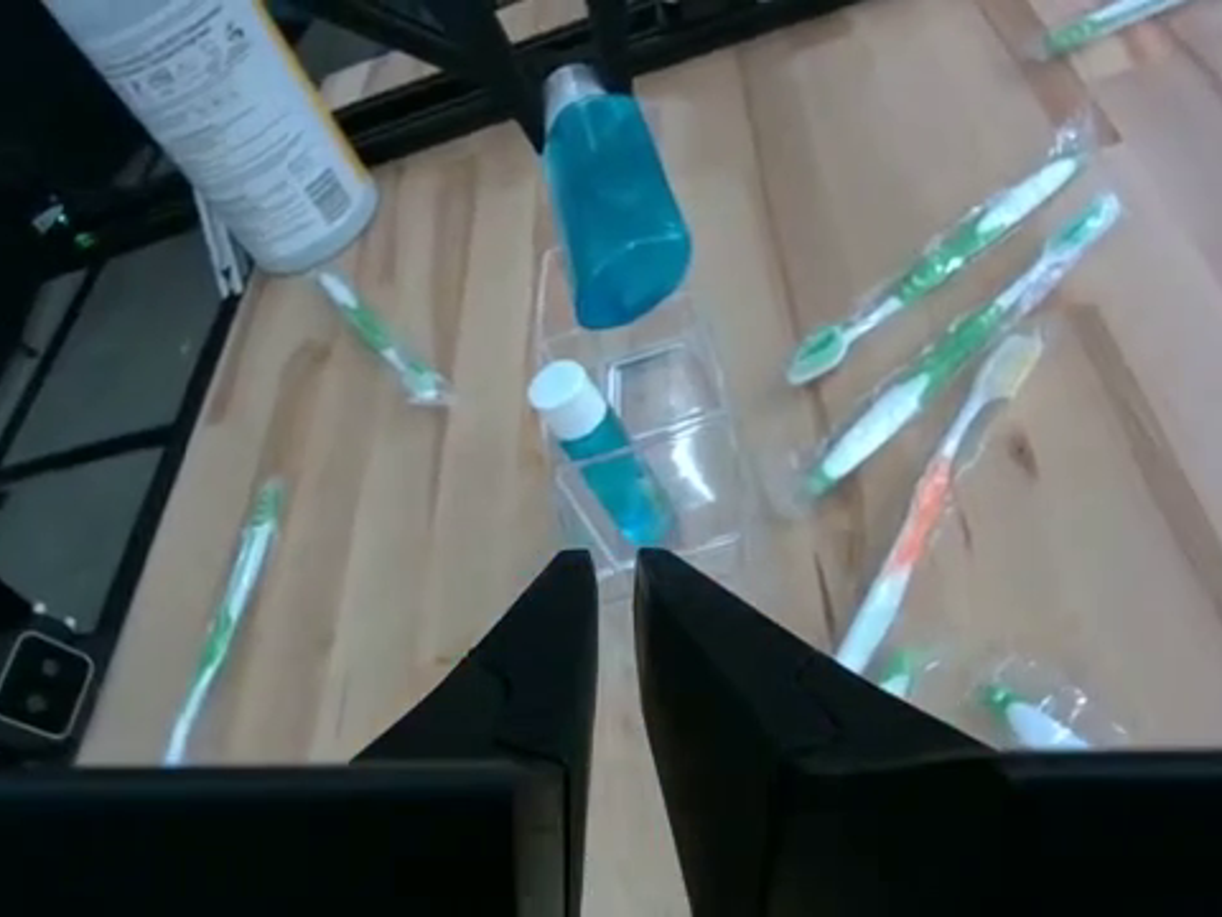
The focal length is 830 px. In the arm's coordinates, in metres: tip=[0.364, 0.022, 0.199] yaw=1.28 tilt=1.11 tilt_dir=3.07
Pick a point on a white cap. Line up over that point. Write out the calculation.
White cap: pixel (566, 398)
Going straight down, the gripper lands at: (843, 913)
Error right in the image ≈ -0.049 m
Error up in the image ≈ 0.149 m
Image right, in the arm's axes = (cos(yaw), sin(yaw)) = (cos(1.28), sin(1.28)) = (0.287, 0.958)
Image up, in the arm's axes = (-sin(yaw), cos(yaw)) = (-0.958, 0.287)
Move = error right · image right + error up · image up = -0.049 · (0.287, 0.958) + 0.149 · (-0.958, 0.287) = (-0.157, -0.004) m
New position = tip + move = (0.364, 0.022) + (-0.157, -0.004) = (0.207, 0.018) m
Length of the move = √((-0.157)² + (-0.004)²) = 0.157 m
Already lined up (within 0.02 m)? 0.157 ≥ 0.02, so no
